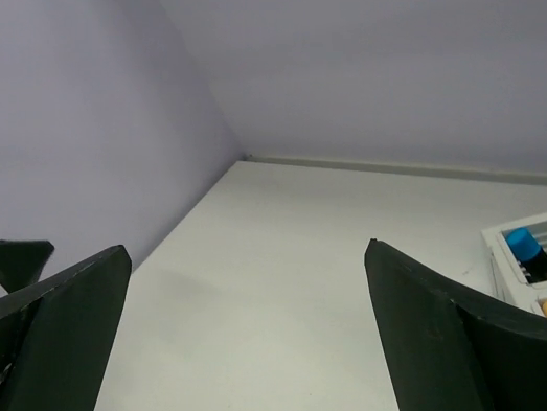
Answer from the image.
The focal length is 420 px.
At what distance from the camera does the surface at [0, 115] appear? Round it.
70 centimetres.
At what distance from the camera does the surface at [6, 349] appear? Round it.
8 centimetres.
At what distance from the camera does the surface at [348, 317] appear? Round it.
60 centimetres.
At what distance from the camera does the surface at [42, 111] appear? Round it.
75 centimetres.
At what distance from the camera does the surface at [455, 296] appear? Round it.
9 centimetres.
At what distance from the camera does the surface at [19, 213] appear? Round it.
75 centimetres.
